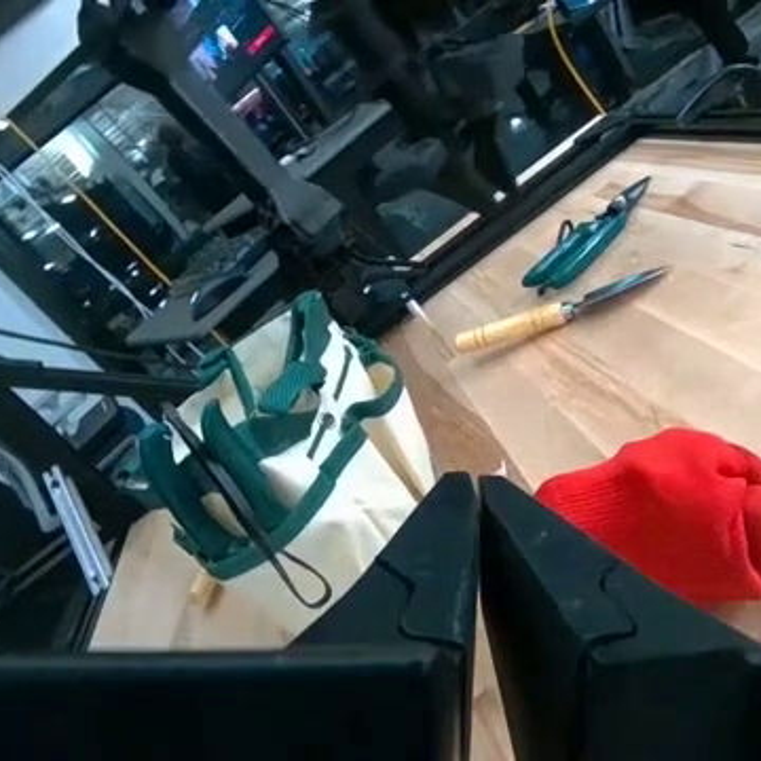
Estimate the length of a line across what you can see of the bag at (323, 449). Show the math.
Real size: about 14.3 cm
Edges: (181, 543), (407, 395)
Size in pixels = sqrt((407 - 181)^2 + (543 - 395)^2) = 270 px
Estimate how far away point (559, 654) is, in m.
0.06
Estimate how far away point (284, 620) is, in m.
0.34
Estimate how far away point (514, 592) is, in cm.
7.8
